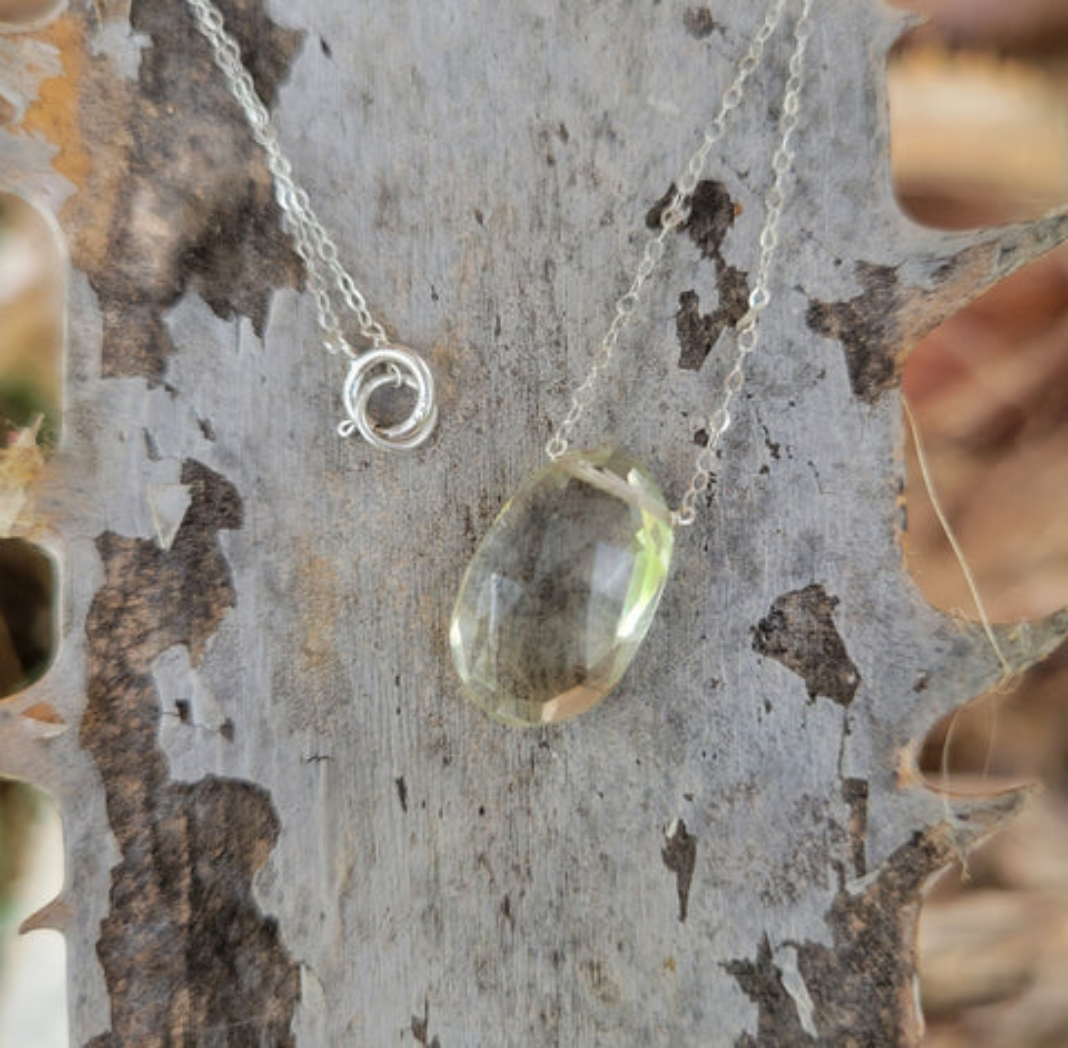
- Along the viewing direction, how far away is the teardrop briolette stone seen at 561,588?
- 7.9 cm
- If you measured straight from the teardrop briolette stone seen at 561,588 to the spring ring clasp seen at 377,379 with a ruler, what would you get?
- 1.6 cm
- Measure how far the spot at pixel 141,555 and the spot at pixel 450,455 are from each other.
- 1.8 cm
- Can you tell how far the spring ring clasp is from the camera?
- 8.0 cm
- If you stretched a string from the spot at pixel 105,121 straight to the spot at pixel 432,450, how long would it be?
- 2.5 cm
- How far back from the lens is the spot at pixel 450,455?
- 8.0 cm
